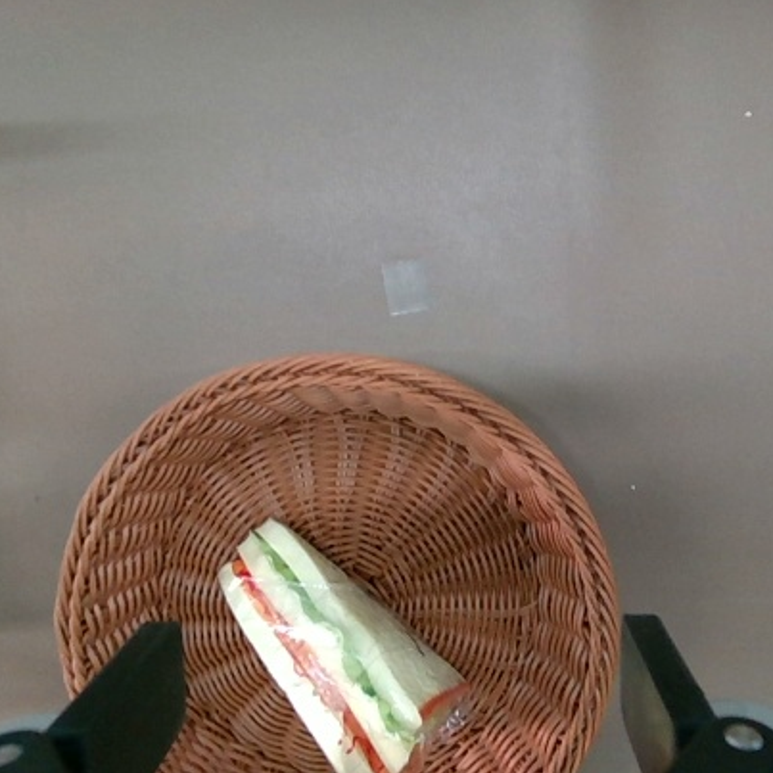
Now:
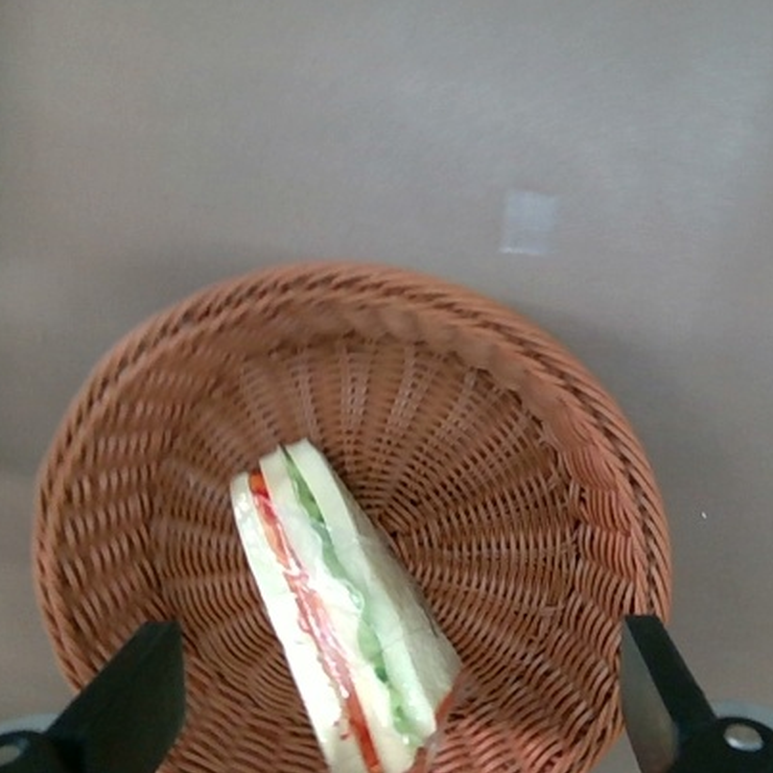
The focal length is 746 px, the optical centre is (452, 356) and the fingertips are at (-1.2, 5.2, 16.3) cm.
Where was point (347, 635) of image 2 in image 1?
[334, 666]
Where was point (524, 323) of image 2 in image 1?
[413, 367]
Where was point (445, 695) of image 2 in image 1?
[433, 696]
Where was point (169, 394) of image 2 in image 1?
[149, 513]
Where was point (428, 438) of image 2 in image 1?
[374, 488]
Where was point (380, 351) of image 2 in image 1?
[315, 427]
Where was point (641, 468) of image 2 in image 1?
[547, 459]
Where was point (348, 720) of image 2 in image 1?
[351, 737]
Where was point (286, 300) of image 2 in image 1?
[217, 404]
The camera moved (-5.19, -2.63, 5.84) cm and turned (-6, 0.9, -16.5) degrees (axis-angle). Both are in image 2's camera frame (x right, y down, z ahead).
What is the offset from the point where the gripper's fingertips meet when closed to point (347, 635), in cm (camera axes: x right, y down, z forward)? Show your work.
Same point in image 1: (334, 666)
Lens distortion: small
With the camera's turn undone = (334, 666) rotated by (6, -0.9, 16.5) degrees = (257, 534)
Disparity in y = 534 - 635 = -101 px
Pixels from centre = 534 - 356 = 178 px
Depth = (focal length * move down - pixels from centre * move ahead) / disparity = (746 * (-2.63) - 178 * 5.84) / (-101) = (-1961.98 - 1039.52) / (-101) = -3001.5 / (-101) = 29.7 cm
Right of the camera = (x - centre x) * depth / focal length = (347 - 452) * 29.7 / 746 = -4.2 cm
Down from the camera = (y - centre y) * depth / focal length = (635 - 356) * 29.7 / 746 = 11.1 cm
From the fingertips = (right, down, depth) - fingertips = (-4.2, 11.1, 29.7) - (-1.2, 5.2, 16.3) = (-3.0, 5.9, 13.4) cm
Between the fingers? no
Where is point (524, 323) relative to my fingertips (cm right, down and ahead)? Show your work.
Same point in image 1: (413, 367)
Lens distortion: small
With the camera's turn undone = (413, 367) rotated by (6, -0.9, 16.5) degrees = (411, 276)
Disparity in x = 411 - 524 = -113 px
Pixels from centre = 411 - 452 = -41 px
Depth = (focal length * move right - pixels from centre * move ahead) / disparity = (746 * (-5.19) - (-41) * 5.84) / (-113) = (-3871.74 - (-239.44)) / (-113) = -3632.3 / (-113) = 32.1 cm
Right of the camera = (x - centre x) * depth / focal length = (524 - 452) * 32.1 / 746 = 3.1 cm
Down from the camera = (y - centre y) * depth / focal length = (323 - 356) * 32.1 / 746 = -1.4 cm
From the fingertips = (right, down, depth) - fingertips = (3.1, -1.4, 32.1) - (-1.2, 5.2, 16.3) = (4.3, -6.6, 15.8) cm
Between the fingers? no
